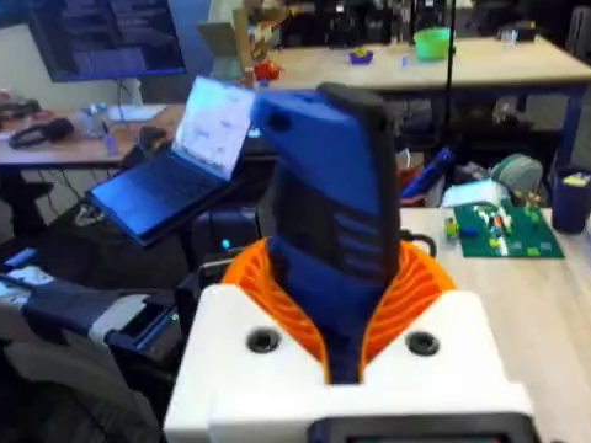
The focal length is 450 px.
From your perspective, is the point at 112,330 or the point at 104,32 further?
the point at 104,32

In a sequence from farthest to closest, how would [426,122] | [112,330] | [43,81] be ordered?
[426,122]
[43,81]
[112,330]

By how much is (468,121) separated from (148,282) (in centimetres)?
187.3

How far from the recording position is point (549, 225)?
0.782 m

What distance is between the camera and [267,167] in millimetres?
1503

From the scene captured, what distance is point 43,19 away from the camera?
5.932 ft

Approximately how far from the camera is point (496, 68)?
2092mm

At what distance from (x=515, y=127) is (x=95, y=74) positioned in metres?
1.954

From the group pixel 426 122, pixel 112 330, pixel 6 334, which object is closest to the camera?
pixel 112 330

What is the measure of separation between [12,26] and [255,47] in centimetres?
123.9

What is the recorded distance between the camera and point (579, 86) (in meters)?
1.924

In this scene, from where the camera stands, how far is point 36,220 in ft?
6.500

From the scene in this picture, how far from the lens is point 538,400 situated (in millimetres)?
498

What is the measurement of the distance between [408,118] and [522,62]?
0.944m

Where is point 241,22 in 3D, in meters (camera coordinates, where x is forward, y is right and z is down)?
(2.261, -0.265, -0.996)

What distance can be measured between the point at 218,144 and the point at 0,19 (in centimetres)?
196.9

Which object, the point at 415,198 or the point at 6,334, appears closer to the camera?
the point at 6,334

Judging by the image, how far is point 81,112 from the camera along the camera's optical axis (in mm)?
1718

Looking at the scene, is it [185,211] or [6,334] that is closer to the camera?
[6,334]

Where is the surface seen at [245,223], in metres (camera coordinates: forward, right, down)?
(1.453, -0.157, 0.005)

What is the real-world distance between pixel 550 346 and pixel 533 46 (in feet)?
7.851

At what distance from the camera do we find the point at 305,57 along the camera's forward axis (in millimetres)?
2642

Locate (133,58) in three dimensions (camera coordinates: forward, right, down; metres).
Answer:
(1.810, -0.632, -0.642)
